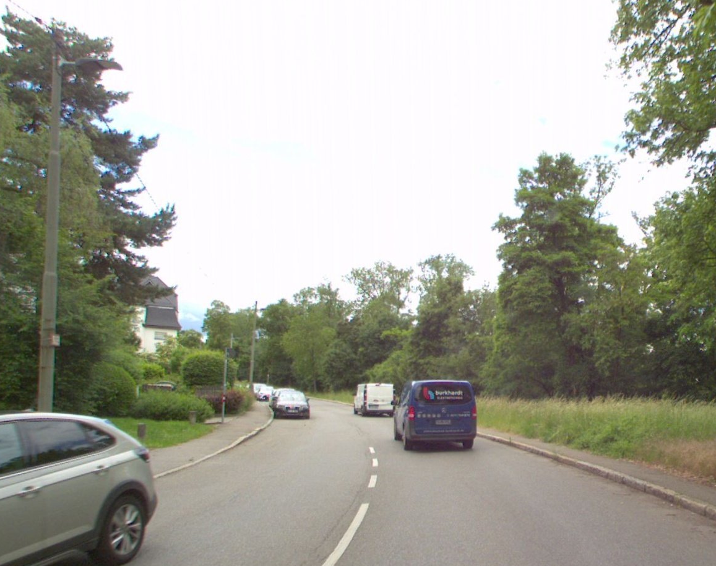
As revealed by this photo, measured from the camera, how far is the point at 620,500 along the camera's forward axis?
7.45 metres

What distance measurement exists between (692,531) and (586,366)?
80.9ft

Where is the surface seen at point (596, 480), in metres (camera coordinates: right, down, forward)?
(4.01, 3.26, 9.27)

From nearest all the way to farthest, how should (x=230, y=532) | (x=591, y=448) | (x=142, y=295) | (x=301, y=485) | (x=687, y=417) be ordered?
(x=230, y=532) → (x=301, y=485) → (x=687, y=417) → (x=591, y=448) → (x=142, y=295)

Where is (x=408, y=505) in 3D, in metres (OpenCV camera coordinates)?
(0.69, 3.02, 8.12)

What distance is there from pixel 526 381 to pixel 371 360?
130ft

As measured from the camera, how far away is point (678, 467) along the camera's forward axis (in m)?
9.46

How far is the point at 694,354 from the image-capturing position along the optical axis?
90.6 ft

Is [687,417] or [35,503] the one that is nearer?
[35,503]

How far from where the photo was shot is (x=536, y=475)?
33.8ft

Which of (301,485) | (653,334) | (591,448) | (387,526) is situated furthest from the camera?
(653,334)

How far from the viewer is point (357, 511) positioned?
8.02m

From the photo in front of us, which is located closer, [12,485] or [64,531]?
[12,485]

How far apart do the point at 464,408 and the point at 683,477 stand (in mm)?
6690

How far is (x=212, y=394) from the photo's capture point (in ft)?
104

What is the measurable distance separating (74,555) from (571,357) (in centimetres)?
2795

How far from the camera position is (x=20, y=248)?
68.2 feet

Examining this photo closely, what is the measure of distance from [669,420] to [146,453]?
34.2ft

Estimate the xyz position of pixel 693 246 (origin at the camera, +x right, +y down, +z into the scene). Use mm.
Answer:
(6319, -816, 10473)

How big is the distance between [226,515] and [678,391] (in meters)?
23.9

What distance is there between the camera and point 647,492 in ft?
25.6

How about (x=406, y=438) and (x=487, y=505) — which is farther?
(x=406, y=438)

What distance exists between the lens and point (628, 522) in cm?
612
